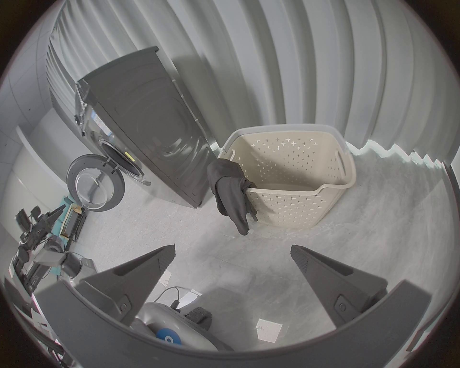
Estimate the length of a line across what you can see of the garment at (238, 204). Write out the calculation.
Real size ≈ 25.5 cm
Endpoints: (223, 159), (247, 231)
Size in pixels = √((247 - 223)² + (231 - 159)²) = 76 px
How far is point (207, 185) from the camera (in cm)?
81.5
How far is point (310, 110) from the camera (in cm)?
55.2
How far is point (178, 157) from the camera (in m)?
0.58
